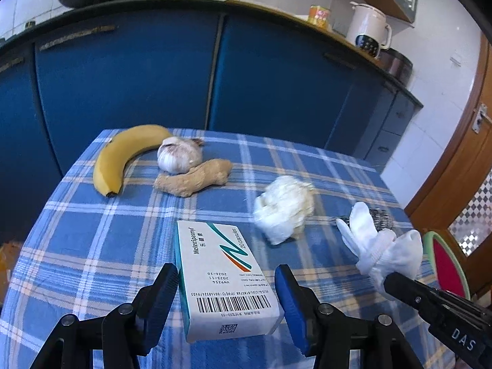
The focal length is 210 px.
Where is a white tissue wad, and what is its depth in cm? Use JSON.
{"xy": [282, 209], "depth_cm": 18.0}
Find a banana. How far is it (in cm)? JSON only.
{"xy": [135, 140], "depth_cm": 24.4}
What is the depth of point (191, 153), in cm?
23.2
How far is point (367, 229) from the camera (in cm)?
14.7
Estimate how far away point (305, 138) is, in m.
0.631
